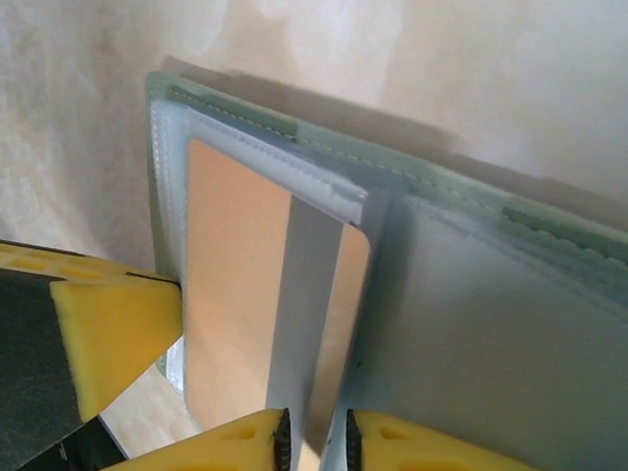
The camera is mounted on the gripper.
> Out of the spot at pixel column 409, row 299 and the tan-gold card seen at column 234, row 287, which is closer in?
the spot at pixel column 409, row 299
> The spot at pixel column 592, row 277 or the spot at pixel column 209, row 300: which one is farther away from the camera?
the spot at pixel column 209, row 300
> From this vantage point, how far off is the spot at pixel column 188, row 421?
171 mm
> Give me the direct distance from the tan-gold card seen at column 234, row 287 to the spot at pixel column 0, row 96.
215 mm
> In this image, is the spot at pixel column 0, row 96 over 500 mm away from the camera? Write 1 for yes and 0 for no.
0
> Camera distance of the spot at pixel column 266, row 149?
92 mm
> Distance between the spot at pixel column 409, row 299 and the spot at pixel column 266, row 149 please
40 mm
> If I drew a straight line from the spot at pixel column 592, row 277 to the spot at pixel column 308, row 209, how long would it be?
45 mm
